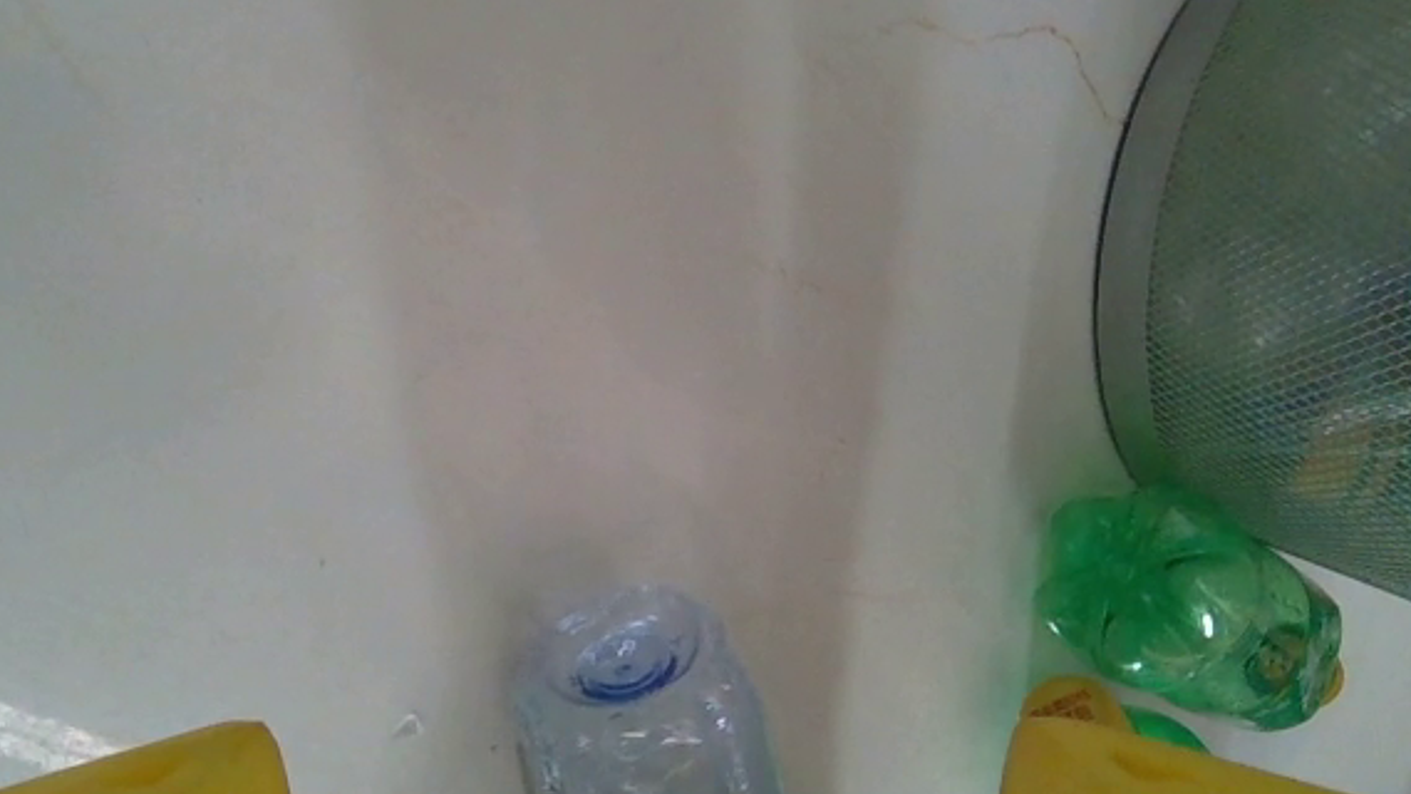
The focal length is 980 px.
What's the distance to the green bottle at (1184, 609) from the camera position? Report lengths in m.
0.279 meters
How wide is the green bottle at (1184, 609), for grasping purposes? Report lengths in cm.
5.9 centimeters
